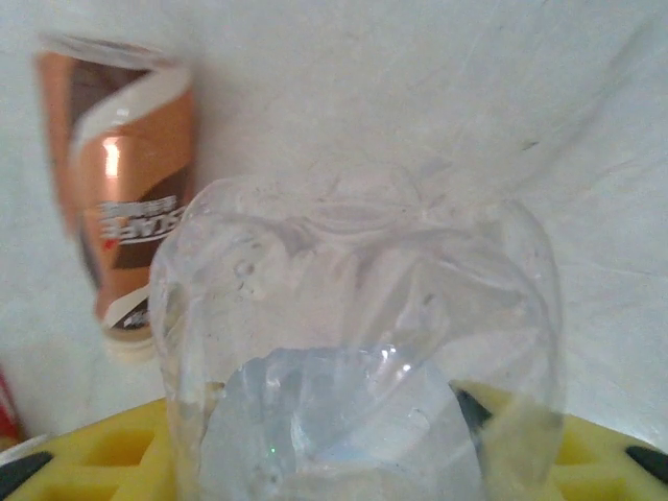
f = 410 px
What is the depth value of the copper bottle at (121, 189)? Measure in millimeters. 170
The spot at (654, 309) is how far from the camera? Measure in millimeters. 136
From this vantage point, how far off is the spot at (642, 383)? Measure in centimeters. 14.2
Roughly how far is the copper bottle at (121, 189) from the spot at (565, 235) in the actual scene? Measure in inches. 6.8
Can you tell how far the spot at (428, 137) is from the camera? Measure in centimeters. 15.8
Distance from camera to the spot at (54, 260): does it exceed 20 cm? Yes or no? yes
